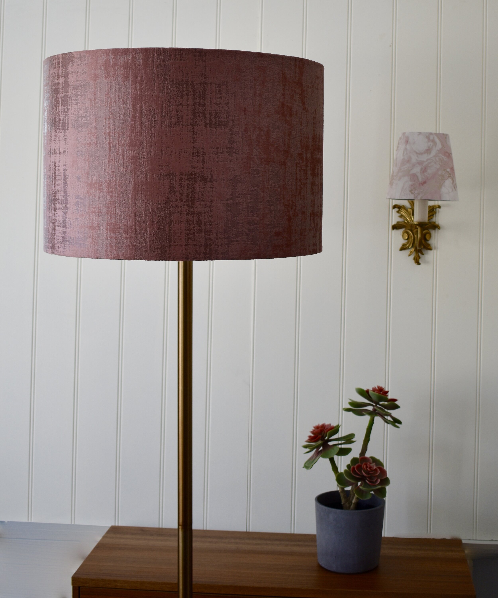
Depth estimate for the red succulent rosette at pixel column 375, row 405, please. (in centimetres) About 170 cm
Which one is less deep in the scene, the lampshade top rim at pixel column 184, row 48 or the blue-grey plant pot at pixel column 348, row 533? The lampshade top rim
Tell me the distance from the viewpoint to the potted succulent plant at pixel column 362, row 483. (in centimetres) About 165 cm
